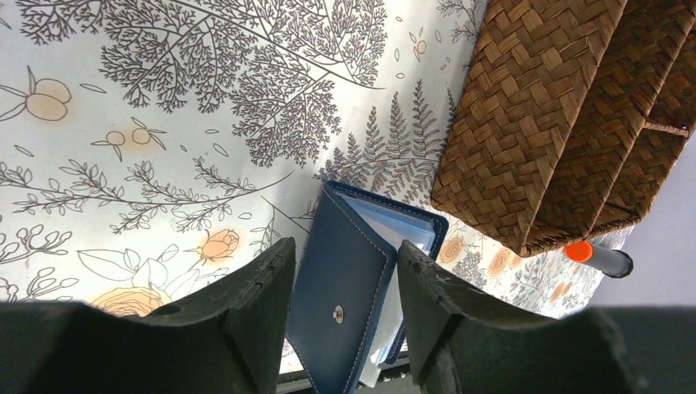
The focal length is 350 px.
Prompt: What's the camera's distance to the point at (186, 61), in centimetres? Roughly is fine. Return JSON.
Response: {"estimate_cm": 14}

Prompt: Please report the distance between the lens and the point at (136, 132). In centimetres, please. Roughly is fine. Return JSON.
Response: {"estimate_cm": 14}

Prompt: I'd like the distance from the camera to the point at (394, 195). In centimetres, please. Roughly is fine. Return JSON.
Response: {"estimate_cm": 25}

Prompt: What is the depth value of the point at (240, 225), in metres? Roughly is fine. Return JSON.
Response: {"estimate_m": 0.19}

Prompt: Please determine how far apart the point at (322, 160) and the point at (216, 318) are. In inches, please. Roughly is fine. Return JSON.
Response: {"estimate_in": 6}

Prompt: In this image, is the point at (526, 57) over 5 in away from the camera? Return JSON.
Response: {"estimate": true}

